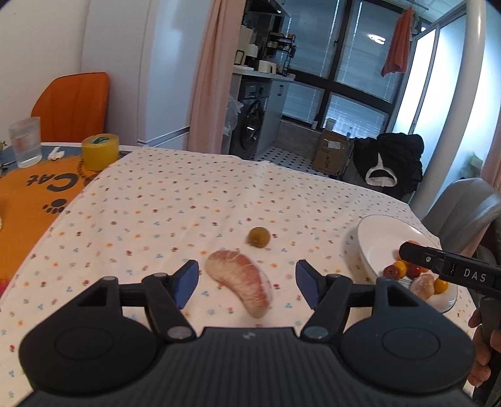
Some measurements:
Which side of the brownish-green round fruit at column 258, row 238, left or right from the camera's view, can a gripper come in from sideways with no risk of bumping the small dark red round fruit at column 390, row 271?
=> left
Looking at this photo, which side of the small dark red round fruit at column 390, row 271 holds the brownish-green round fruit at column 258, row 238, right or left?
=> left
